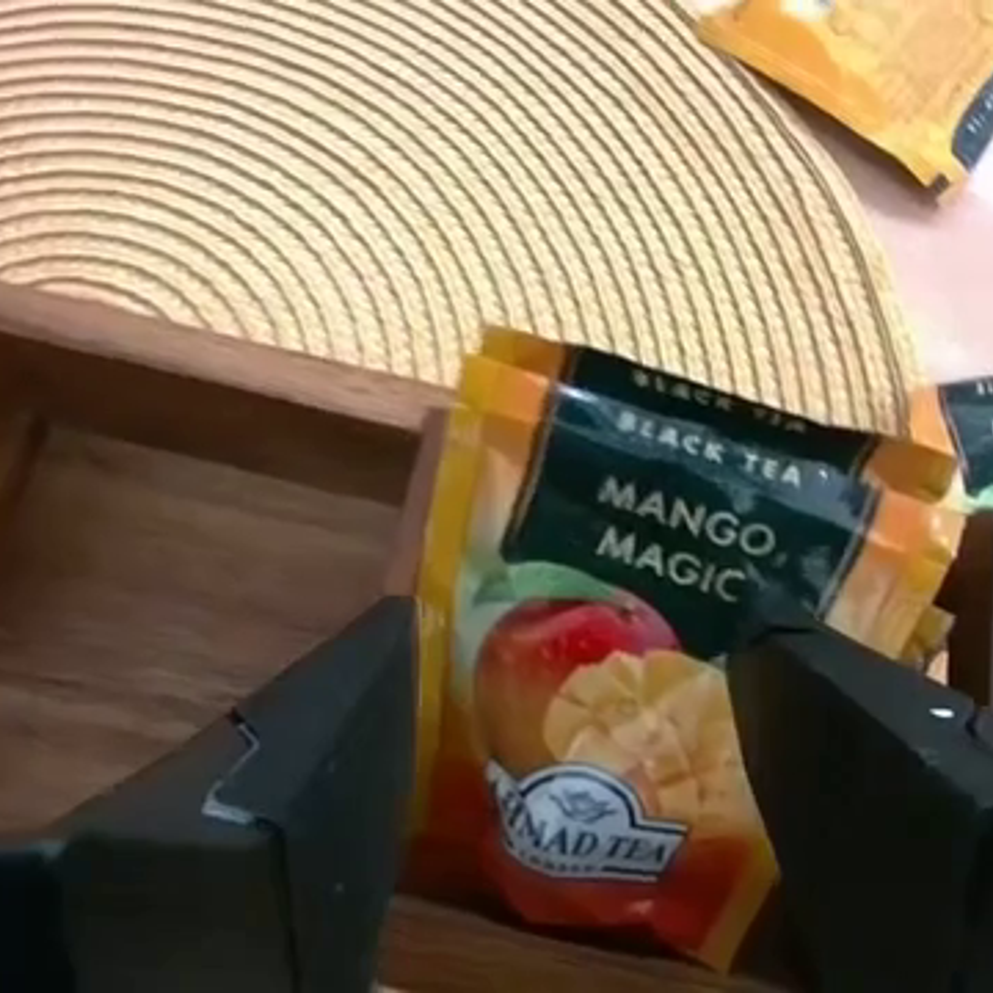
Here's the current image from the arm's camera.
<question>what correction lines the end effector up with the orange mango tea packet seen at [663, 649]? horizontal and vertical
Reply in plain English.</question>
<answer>Centering the claw on the orange mango tea packet seen at [663, 649] means moving it 1.0 centimetres right and 0.5 centimetres down.</answer>
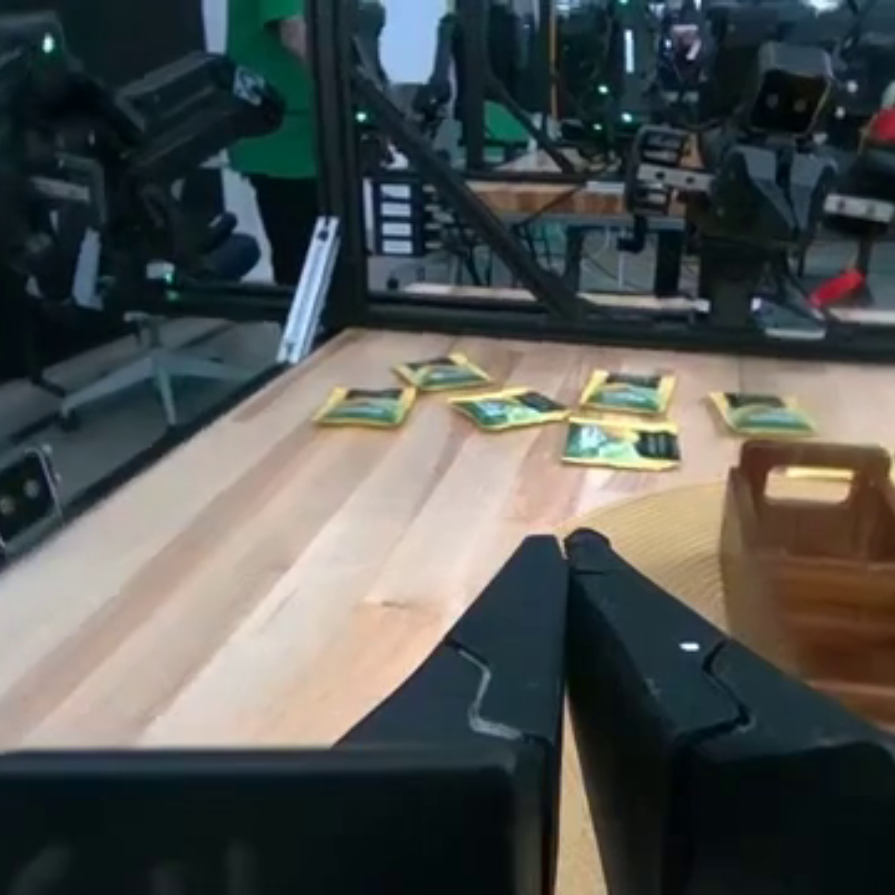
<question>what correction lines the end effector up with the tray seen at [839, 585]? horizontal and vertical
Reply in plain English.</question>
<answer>Centering the claw on the tray seen at [839, 585] means moving it 12.8 centimetres right and 11.3 centimetres down.</answer>
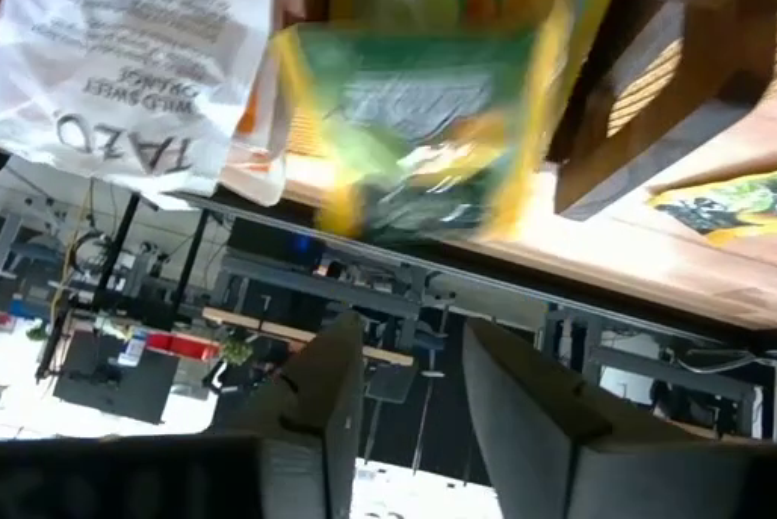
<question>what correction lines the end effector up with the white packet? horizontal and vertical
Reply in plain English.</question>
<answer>Centering the claw on the white packet means moving it 6.3 centimetres left and 5.6 centimetres up.</answer>
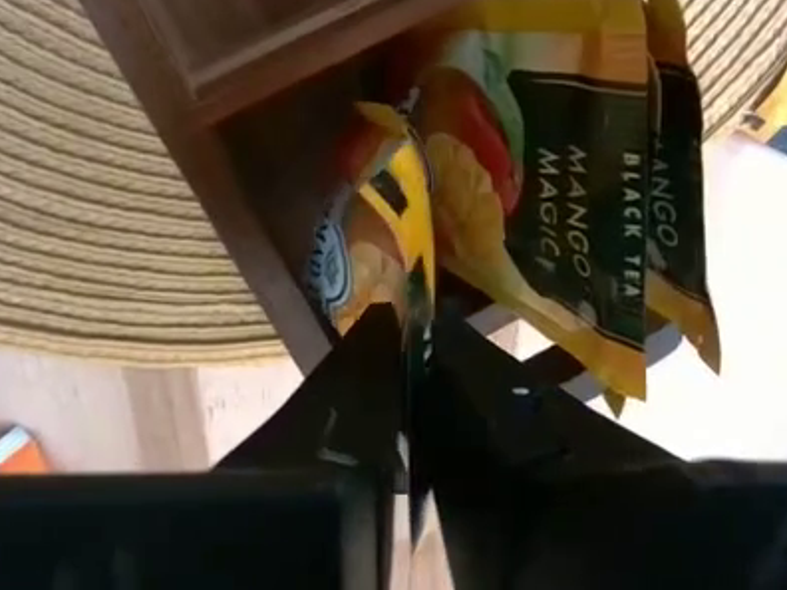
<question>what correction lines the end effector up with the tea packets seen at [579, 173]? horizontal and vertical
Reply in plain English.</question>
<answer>Centering the claw on the tea packets seen at [579, 173] means moving it 2.6 centimetres right and 2.7 centimetres up.</answer>
